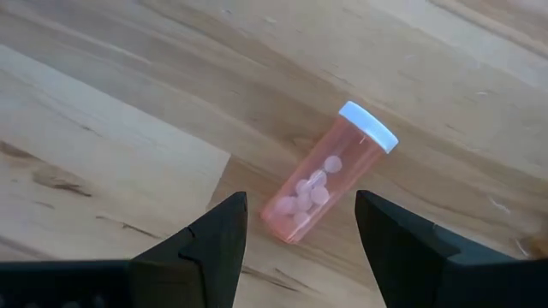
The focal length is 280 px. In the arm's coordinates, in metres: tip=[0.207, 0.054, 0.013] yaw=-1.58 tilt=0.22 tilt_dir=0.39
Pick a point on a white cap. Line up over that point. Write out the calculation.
White cap: pixel (356, 115)
Going straight down, the gripper lands at: (305, 184)
Gap right in the picture ≈ 0.022 m
Gap up in the picture ≈ 0.033 m
Picture right, in the arm's axes = (cos(yaw), sin(yaw)) = (cos(-1.58), sin(-1.58)) = (-0.009, -1.000)
Picture up, in the arm's axes = (-sin(yaw), cos(yaw)) = (1.000, -0.009)
Move = gap right * picture right + gap up * picture up = 0.022 * (-0.009, -1.000) + 0.033 * (1.000, -0.009) = (0.033, -0.022) m
Goal = tip + move = (0.207, 0.054) + (0.033, -0.022) = (0.240, 0.032) m
Length of the move = sqrt(0.033^2 + (-0.022)^2) = 0.040 m
Lined up to begin with (within 0.02 m)? 0.040 >= 0.02, so no
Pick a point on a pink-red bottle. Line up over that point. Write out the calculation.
Pink-red bottle: pixel (358, 140)
Going straight down, the gripper lands at: (305, 184)
Gap right in the picture ≈ 0.024 m
Gap up in the picture ≈ 0.021 m
Picture right, in the arm's axes = (cos(yaw), sin(yaw)) = (cos(-1.58), sin(-1.58)) = (-0.009, -1.000)
Picture up, in the arm's axes = (-sin(yaw), cos(yaw)) = (1.000, -0.009)
Move = gap right * picture right + gap up * picture up = 0.024 * (-0.009, -1.000) + 0.021 * (1.000, -0.009) = (0.021, -0.024) m
Goal = tip + move = (0.207, 0.054) + (0.021, -0.024) = (0.228, 0.030) m
Length of the move = sqrt(0.021^2 + (-0.024)^2) = 0.032 m
Lined up to begin with (within 0.02 m)? 0.032 >= 0.02, so no
